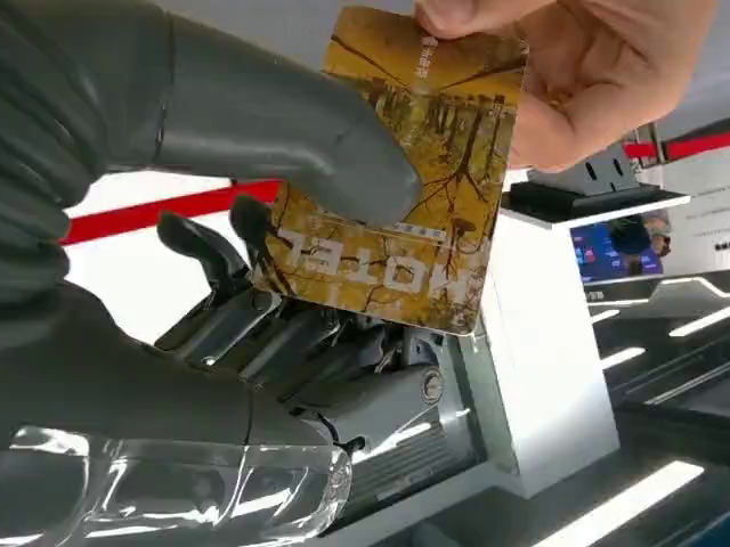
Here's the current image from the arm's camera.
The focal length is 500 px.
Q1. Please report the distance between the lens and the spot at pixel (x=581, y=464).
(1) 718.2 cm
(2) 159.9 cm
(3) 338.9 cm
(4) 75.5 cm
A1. 3

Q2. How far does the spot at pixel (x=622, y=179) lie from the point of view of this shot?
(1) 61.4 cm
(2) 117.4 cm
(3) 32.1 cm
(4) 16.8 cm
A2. 2

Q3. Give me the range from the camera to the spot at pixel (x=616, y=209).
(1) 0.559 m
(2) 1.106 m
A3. 2

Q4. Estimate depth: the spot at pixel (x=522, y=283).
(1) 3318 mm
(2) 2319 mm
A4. 1

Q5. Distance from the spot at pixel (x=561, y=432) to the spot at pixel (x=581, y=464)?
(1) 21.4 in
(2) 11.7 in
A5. 2

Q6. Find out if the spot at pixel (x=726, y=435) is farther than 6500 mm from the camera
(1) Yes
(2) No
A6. 2

